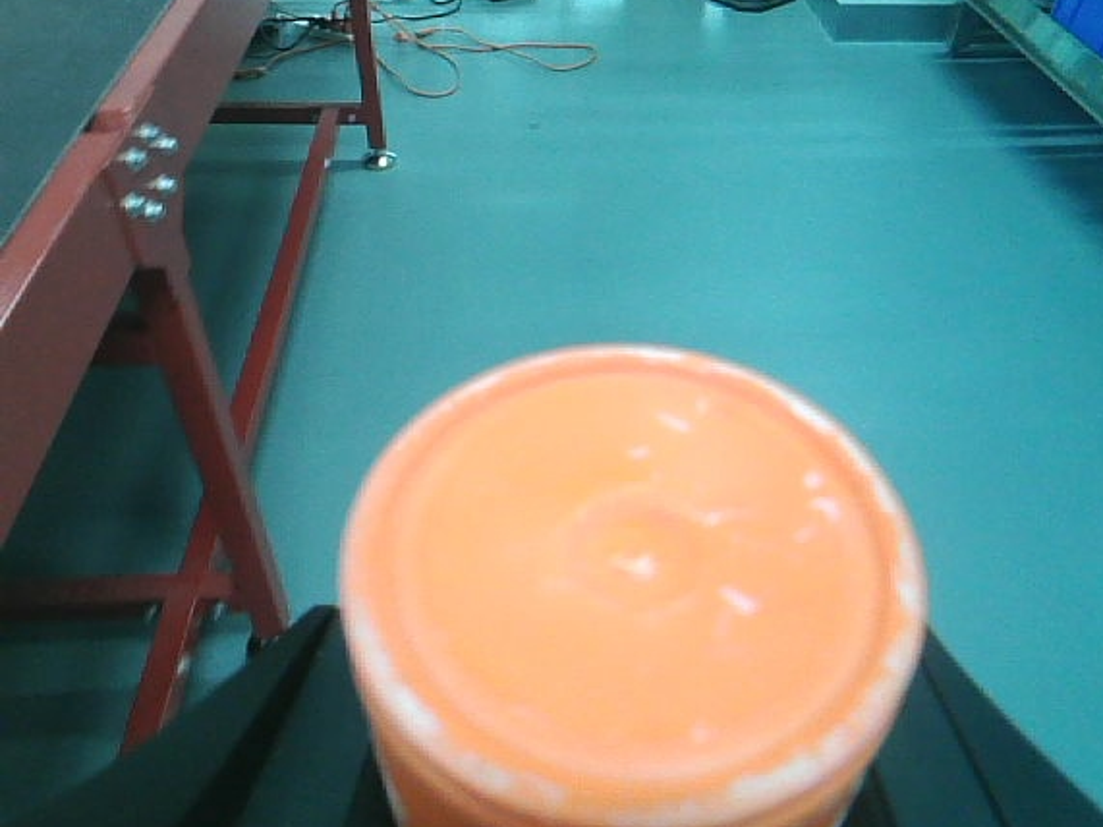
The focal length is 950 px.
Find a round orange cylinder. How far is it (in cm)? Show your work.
Pixel: (636, 572)
Edge pixels: (342, 622), (924, 622)
Size in pixels = 924 − 342 = 582 px
Physical size ≈ 5.2 cm
Depth = focal length × physical size / size in pixels = 950 × 5.2 / 582 = 8.5 cm
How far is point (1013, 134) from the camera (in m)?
2.479
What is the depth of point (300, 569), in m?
1.363
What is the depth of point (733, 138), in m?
2.407
